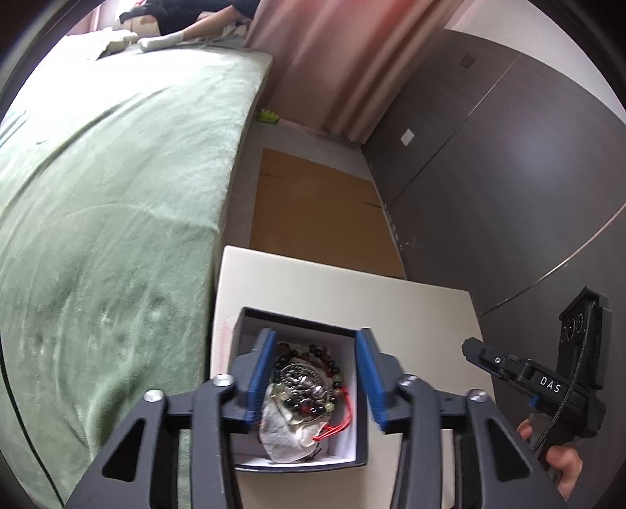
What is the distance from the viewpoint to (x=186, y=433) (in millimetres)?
144

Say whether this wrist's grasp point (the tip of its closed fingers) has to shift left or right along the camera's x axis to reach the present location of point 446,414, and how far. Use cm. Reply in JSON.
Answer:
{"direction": "right", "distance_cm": 4.5}

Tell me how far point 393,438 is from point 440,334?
176 millimetres

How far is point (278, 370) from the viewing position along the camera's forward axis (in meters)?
0.175

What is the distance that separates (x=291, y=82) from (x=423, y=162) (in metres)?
0.898

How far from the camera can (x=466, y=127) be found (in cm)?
75.8

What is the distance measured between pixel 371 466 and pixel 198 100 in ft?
2.360

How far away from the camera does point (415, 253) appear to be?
1027 mm

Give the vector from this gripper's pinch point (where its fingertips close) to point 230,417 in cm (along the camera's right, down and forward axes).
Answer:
(-2.6, 1.1, -6.9)

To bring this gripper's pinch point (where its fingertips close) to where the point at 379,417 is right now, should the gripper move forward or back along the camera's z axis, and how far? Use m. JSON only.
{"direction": "back", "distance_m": 0.060}

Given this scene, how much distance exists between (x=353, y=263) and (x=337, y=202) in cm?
34.6

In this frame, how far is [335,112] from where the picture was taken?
4.253 ft

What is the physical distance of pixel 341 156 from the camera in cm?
140.9

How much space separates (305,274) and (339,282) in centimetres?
4.5

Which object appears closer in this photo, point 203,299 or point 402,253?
point 203,299

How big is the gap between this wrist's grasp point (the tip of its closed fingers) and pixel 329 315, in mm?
135

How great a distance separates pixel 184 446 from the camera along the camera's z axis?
0.137m

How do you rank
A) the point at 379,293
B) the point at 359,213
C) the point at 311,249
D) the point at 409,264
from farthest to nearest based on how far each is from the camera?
the point at 359,213 > the point at 409,264 > the point at 311,249 > the point at 379,293

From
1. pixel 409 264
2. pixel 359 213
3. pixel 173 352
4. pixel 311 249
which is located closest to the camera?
pixel 173 352

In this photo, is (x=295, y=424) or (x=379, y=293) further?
(x=379, y=293)

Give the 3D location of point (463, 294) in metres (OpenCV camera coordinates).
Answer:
(0.284, 0.042, 0.399)

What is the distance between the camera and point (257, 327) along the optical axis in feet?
0.626

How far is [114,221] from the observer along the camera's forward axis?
0.201 meters

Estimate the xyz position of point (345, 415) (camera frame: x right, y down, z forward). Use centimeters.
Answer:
(2.5, 12.0, 17.6)

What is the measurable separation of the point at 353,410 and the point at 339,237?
875 millimetres

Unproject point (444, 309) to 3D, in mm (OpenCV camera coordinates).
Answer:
(214, 61, 354)

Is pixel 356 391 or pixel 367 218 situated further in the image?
pixel 367 218
